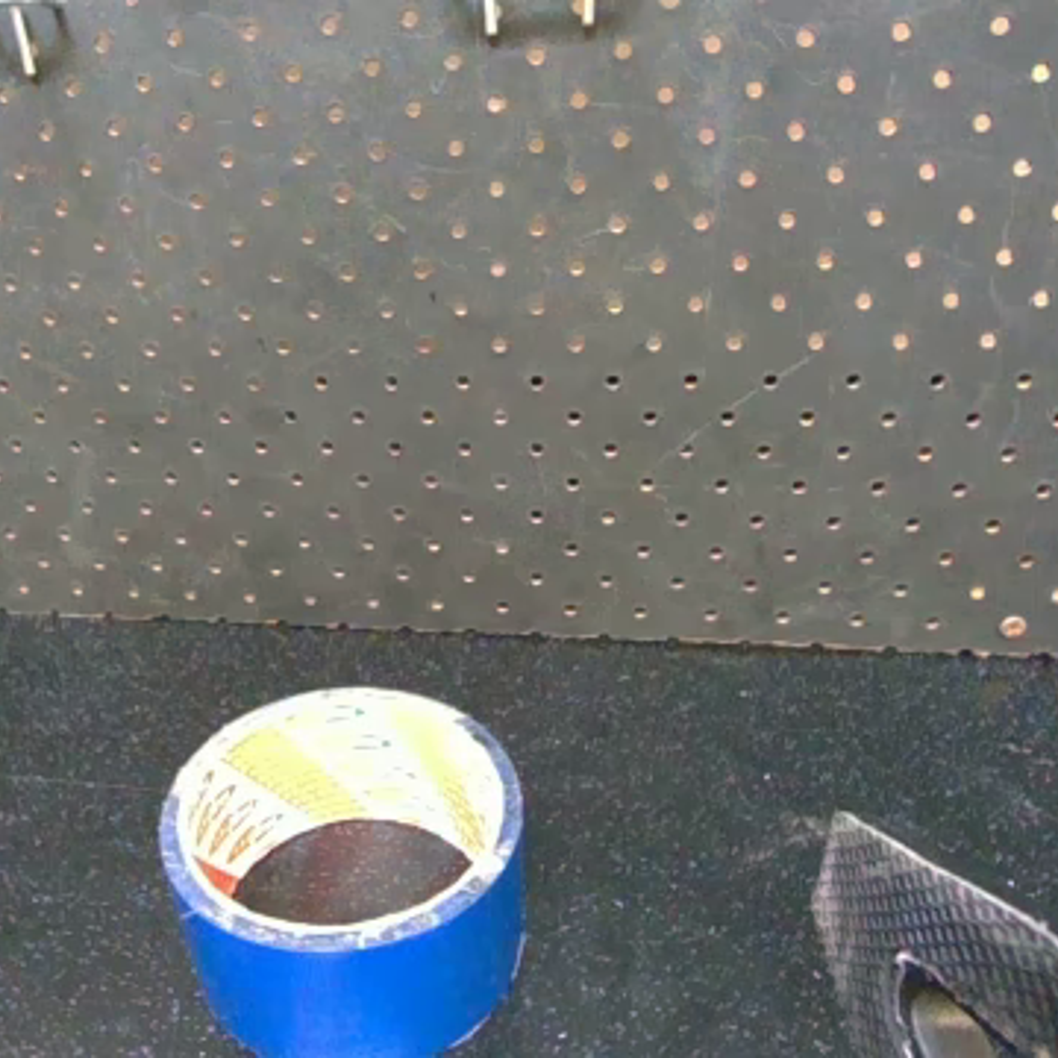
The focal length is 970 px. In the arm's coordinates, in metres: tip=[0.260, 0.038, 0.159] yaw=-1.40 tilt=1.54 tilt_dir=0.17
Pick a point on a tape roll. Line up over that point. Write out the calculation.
Tape roll: pixel (342, 956)
Going straight down, the gripper lands: below the picture
Gap right in the picture ≈ -0.020 m
Gap up in the picture ≈ 0.061 m
Picture right, in the arm's axes = (cos(yaw), sin(yaw)) = (cos(-1.40), sin(-1.40)) = (0.170, -0.985)
Picture up, in the arm's axes = (-sin(yaw), cos(yaw)) = (0.985, 0.170)
Move = gap right × picture right + gap up × picture up = -0.020 × (0.170, -0.985) + 0.061 × (0.985, 0.170) = (0.057, 0.030) m
Goal = tip + move = (0.260, 0.038) + (0.057, 0.030) = (0.317, 0.068) m
Length of the move = √(0.057² + 0.030²) = 0.064 m
Lined up before moving (within 0.02 m)? 0.064 ≥ 0.02, so no
